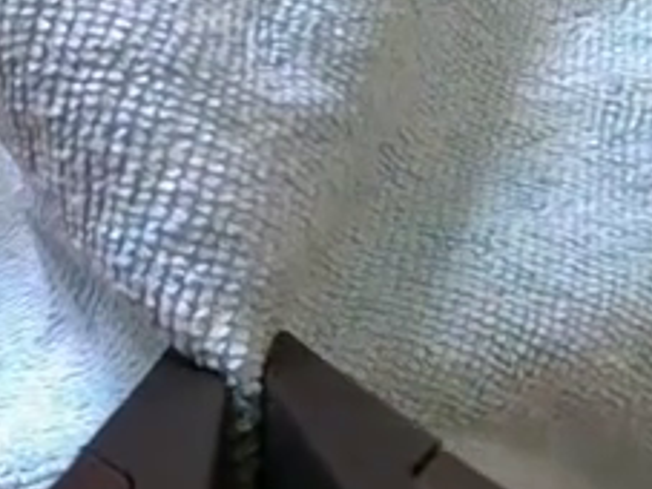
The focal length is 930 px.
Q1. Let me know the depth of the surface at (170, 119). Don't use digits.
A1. eleven centimetres

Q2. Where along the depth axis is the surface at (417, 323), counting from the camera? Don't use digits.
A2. thirteen centimetres

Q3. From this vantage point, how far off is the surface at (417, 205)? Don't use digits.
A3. fourteen centimetres

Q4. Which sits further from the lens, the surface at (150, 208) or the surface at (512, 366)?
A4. the surface at (512, 366)

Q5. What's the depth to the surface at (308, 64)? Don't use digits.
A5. twelve centimetres

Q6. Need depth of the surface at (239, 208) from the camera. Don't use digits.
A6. eleven centimetres

